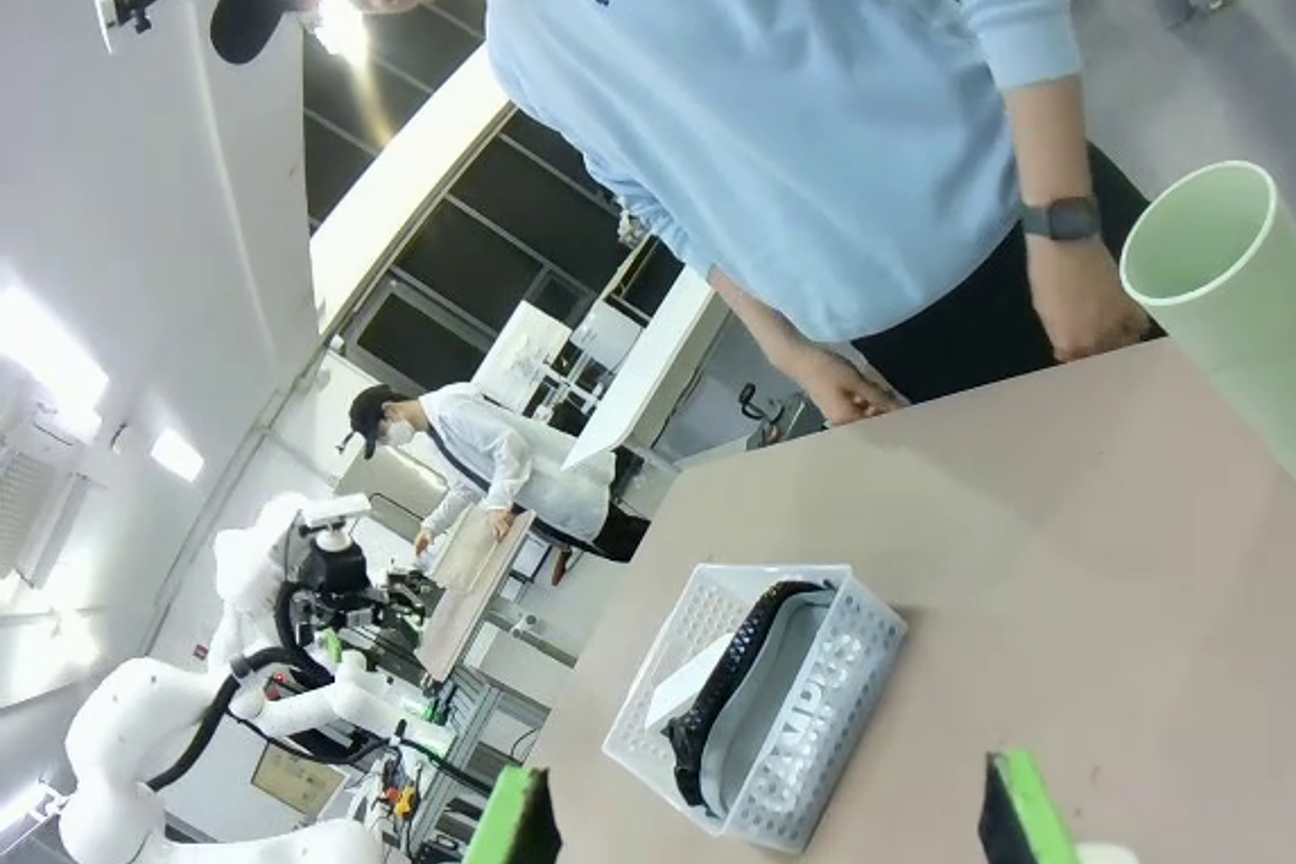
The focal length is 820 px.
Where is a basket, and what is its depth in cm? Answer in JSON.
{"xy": [776, 813], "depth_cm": 54.8}
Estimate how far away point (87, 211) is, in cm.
184.1
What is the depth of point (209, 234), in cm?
280.3
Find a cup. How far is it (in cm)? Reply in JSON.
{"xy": [1213, 238], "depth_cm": 33.0}
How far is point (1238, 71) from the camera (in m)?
1.941
